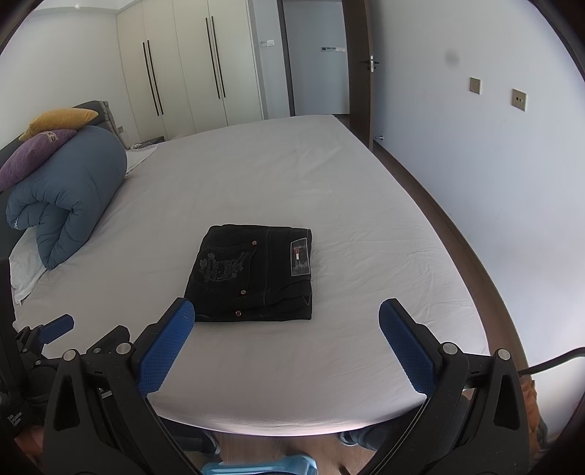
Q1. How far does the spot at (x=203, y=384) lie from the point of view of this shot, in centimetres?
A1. 29.0 centimetres.

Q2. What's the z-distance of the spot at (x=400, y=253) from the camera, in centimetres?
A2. 44.5 centimetres.

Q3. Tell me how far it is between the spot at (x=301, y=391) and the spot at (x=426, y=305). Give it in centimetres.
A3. 27.1 centimetres.

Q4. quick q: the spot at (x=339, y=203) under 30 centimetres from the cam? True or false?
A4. False.

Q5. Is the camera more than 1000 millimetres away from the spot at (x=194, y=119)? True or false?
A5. True.

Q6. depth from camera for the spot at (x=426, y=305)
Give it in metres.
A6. 0.348 metres.

